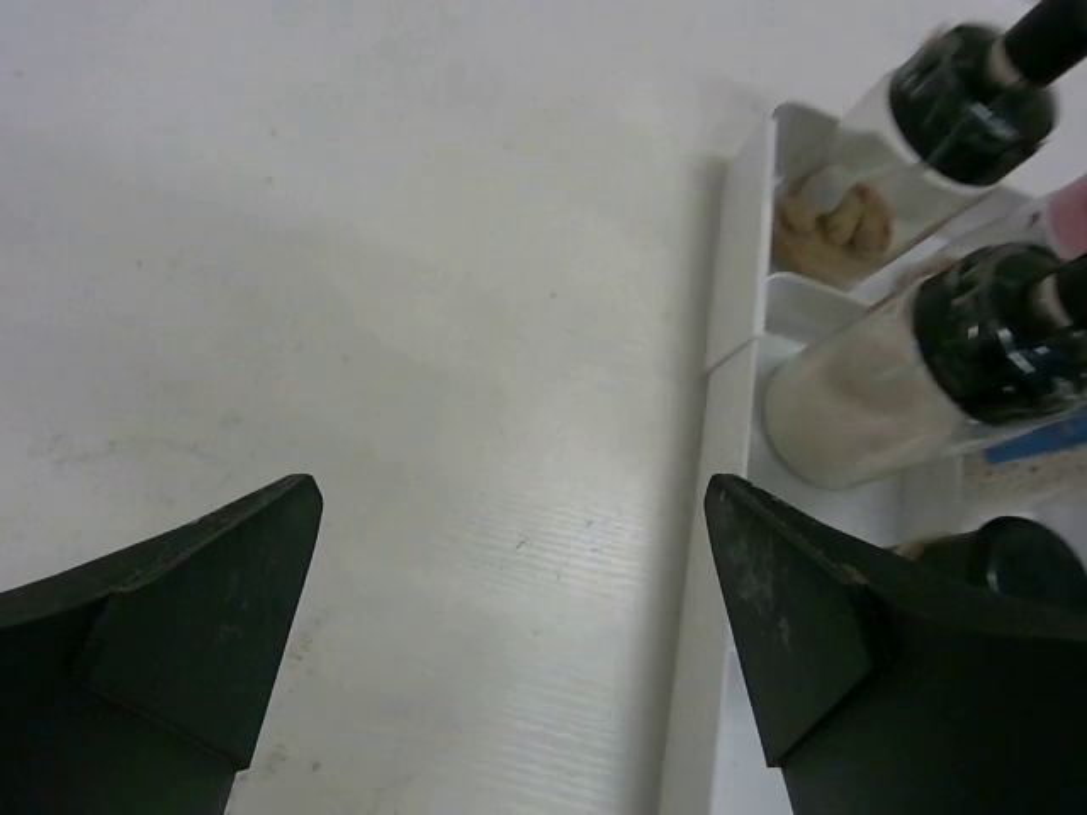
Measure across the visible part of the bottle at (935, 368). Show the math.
Actual size ≈ 5.8 cm
Endpoints: (902, 291), (970, 448)
Size in the image = sqrt((970 - 902)^2 + (448 - 291)^2) = 171 px
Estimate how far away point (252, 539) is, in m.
0.12
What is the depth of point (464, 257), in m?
0.29
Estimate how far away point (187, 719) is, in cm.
9.5
